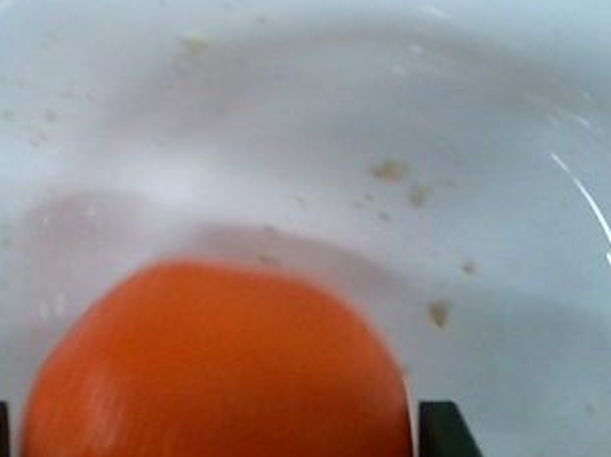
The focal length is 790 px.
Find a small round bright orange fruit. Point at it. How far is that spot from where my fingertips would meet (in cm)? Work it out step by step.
Where the fingertips would meet: at (214, 426), depth ≈ 16.4 cm
Small round bright orange fruit: at (219, 415), depth ≈ 13.3 cm
Forward = object depth − fingertip depth = 13.3 − 16.4 = -3.1 cm
Right of the fingertips ≈ 0.3 cm
Down from the fingertips ≈ -1.4 cm
Total distance = √(forward² + right² + down²) = √((-3.1)² + 0.3² + (-1.4)²) = 3.4 cm
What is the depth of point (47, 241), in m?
0.20
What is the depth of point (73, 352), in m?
0.15
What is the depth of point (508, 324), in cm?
20.3
